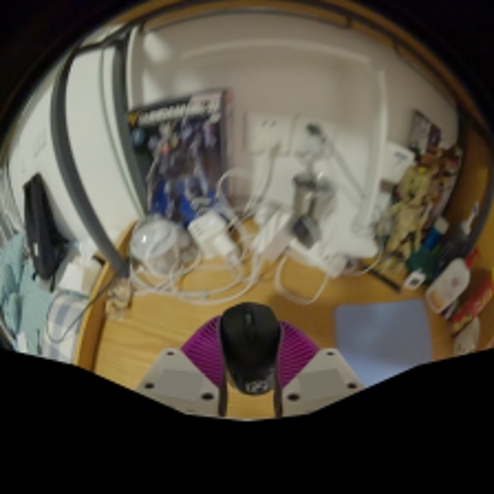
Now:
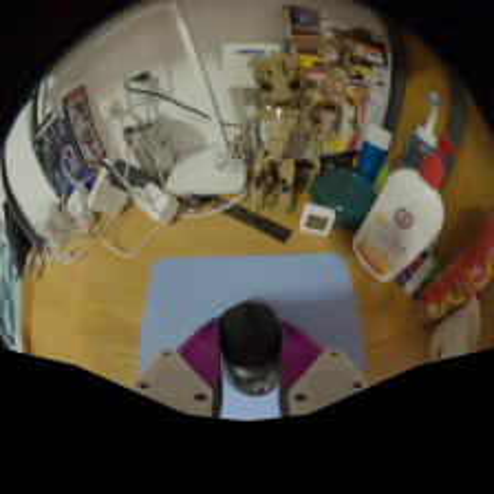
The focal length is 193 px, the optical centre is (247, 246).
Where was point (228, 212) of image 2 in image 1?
[369, 273]
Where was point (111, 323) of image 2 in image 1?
hidden
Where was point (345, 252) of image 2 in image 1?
[423, 298]
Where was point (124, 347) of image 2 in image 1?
hidden
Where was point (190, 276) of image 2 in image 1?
[363, 318]
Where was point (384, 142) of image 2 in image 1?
[444, 229]
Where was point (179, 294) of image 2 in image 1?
[360, 330]
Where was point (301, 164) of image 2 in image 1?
hidden
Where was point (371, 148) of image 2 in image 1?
[437, 232]
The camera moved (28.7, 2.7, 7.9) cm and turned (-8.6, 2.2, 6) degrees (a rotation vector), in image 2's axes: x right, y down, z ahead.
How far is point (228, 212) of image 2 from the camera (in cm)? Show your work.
In image 1: (369, 273)
Lens distortion: too large to triangulate
Estimated depth ≈ 29.4 cm
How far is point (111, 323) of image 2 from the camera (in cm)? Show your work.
In image 1: hidden, so can't triangulate
Estimated depth ≈ 20.0 cm
